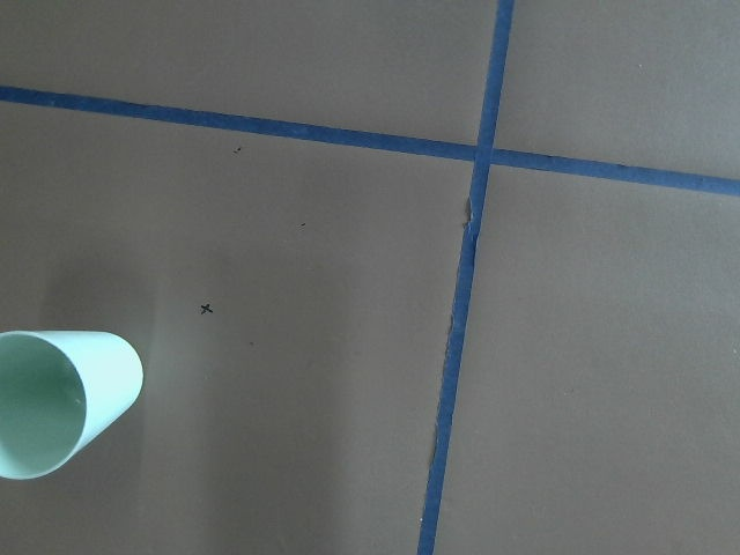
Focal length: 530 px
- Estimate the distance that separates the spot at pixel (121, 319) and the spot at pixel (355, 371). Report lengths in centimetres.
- Roughly 15.9 cm in a straight line.
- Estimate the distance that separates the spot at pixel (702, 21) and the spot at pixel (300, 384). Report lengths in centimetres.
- Roughly 34.8 cm in a straight line.
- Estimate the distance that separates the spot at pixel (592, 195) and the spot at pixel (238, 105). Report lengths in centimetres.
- Roughly 23.7 cm in a straight line.
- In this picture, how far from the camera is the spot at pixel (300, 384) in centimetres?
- Roughly 35.2 cm from the viewpoint.
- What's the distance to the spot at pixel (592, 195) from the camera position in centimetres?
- Close to 34.3 cm.
